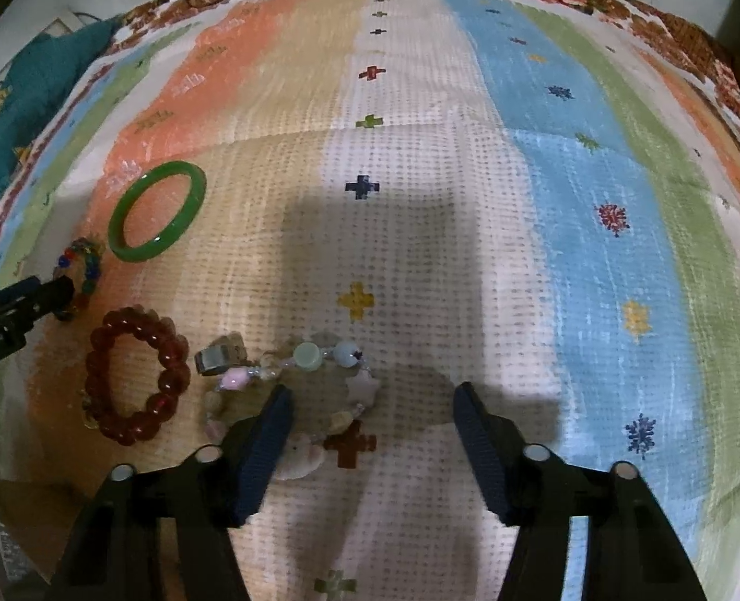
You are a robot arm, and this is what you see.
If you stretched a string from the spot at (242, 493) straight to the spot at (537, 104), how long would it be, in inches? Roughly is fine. About 10 in, straight-line.
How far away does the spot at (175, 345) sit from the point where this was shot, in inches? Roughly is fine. 5 in from the camera.
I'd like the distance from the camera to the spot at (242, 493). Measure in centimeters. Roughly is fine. Somewhere near 7 cm.
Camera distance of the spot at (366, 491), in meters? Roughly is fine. About 0.10 m from the camera.
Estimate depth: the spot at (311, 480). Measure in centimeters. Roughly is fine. It's about 10 cm away.
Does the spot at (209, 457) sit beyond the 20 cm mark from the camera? no
